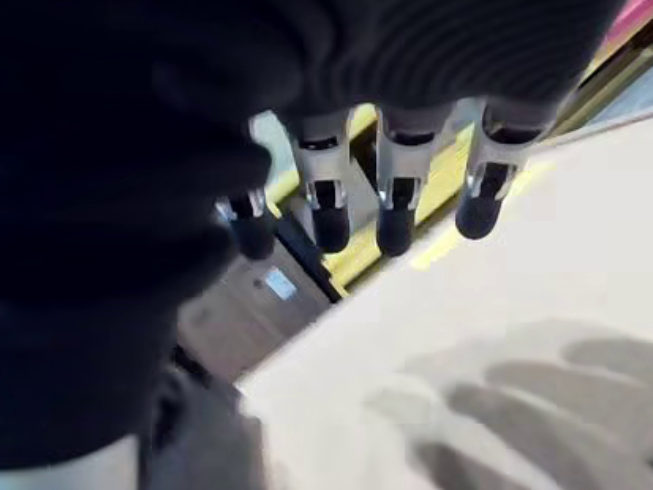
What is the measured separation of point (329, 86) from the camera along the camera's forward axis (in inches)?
4.09

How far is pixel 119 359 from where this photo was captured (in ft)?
0.236

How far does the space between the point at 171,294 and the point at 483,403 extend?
126 millimetres

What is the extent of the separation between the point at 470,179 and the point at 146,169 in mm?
100

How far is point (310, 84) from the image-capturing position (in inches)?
3.97

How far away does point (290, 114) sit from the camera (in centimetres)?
13.0

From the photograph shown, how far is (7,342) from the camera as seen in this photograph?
0.213ft

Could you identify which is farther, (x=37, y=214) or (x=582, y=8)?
(x=582, y=8)

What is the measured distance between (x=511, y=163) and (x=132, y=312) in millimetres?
101

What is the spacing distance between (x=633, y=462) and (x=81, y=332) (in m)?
0.121

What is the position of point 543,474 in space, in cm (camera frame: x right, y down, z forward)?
(5.7, 6.0, 12.4)

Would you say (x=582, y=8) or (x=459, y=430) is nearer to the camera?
(x=582, y=8)

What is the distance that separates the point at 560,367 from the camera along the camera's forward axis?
0.156 m

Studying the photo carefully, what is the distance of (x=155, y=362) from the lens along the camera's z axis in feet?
0.255

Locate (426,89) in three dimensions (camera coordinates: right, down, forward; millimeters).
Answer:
(19, -29, 102)

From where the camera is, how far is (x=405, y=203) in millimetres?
163
